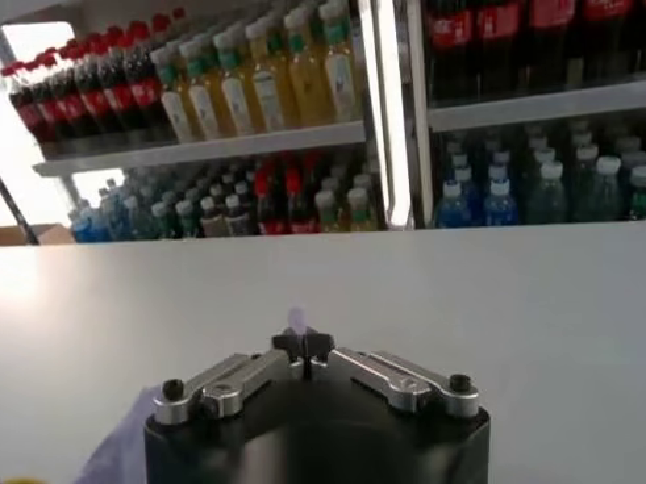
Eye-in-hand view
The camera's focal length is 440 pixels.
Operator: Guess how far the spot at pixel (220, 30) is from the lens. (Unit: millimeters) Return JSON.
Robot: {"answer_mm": 899}
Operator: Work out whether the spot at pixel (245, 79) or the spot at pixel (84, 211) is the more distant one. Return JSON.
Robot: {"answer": "spot at pixel (84, 211)"}
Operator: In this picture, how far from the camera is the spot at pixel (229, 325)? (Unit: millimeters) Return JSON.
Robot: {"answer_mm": 277}
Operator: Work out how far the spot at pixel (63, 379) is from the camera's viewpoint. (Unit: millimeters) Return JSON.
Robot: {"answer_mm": 263}
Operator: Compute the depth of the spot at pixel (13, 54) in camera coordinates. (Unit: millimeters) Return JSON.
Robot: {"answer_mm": 1693}
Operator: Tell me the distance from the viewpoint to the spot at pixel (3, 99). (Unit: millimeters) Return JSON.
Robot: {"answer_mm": 1858}
